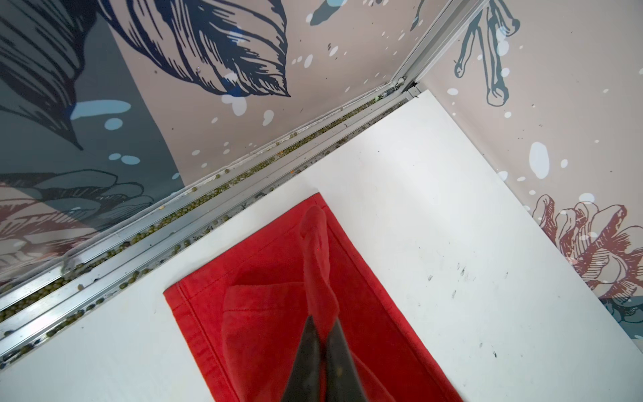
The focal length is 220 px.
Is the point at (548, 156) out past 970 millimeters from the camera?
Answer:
No.
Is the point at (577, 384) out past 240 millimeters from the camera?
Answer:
Yes.
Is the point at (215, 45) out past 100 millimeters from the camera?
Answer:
Yes.
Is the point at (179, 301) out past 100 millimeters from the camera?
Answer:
Yes.
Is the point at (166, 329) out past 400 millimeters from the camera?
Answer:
No.
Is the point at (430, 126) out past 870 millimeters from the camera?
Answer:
No.
